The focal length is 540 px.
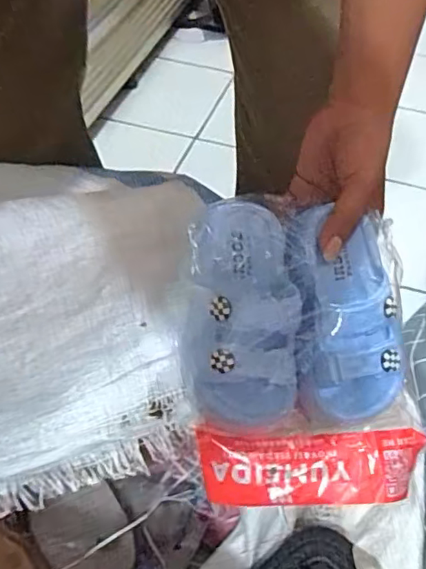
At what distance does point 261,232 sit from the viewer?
1.291ft

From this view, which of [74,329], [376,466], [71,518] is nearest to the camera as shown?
[376,466]

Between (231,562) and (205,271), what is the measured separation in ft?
0.90

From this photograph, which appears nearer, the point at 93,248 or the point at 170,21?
the point at 93,248

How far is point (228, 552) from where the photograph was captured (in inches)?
18.79

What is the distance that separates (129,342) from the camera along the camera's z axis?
0.47 metres

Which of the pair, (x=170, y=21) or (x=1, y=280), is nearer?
(x=1, y=280)

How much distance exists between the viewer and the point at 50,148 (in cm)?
54.4

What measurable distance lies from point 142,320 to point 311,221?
0.17 metres

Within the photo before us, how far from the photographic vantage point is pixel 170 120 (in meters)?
1.55

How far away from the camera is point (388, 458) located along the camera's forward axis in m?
0.36

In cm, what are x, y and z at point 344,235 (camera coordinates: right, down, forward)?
(9.8, -3.4, 38.8)

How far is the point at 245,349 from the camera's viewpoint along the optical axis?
35.1cm

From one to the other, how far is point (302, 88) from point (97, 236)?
21.8 centimetres

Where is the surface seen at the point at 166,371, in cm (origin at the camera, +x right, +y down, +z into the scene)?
(-3.6, 7.6, 46.9)

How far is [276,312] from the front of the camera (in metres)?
0.35

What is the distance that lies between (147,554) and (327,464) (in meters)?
0.32

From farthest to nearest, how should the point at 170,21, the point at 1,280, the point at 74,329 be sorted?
the point at 170,21 > the point at 74,329 > the point at 1,280

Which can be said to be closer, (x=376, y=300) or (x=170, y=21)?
(x=376, y=300)

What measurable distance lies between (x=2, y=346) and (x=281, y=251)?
21.5 cm

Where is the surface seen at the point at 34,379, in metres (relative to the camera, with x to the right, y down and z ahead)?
(-0.133, 0.076, 0.443)

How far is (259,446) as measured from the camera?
0.37 metres

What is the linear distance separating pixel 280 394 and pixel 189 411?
0.13 m
